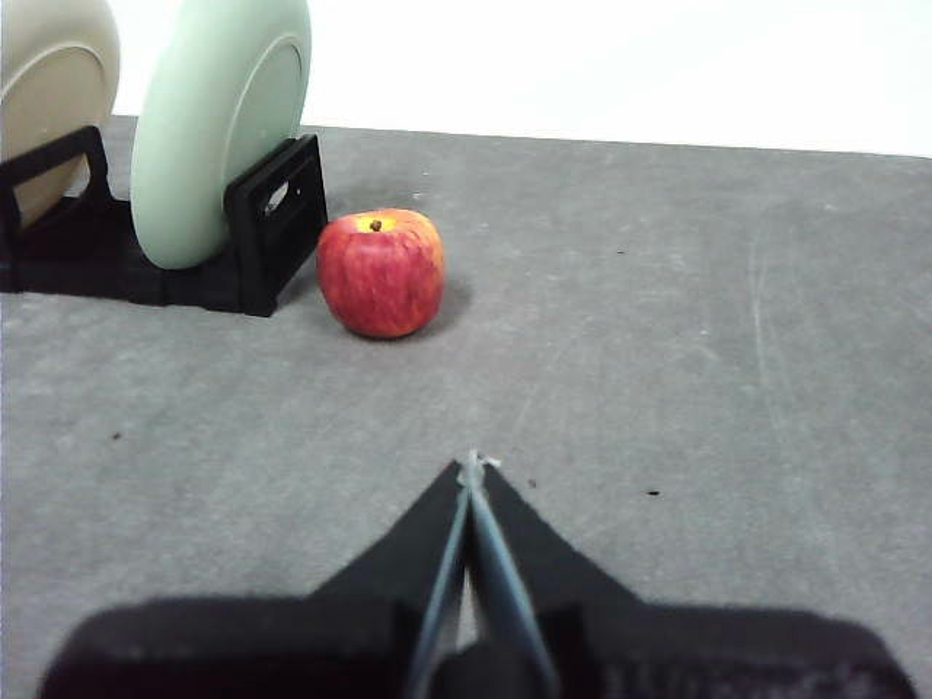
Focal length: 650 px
Hey, how wide's the apple located at (382,271) (centimeters)?
Answer: ~6.8 cm
Estimate how far the rack located at (270,224) lies from the green plate located at (220,123) in the physical scene. Measure in centimeters.
Answer: ~7.6 cm
Range to the rack located at (270,224) (centimeters)?
Answer: ~39.7 cm
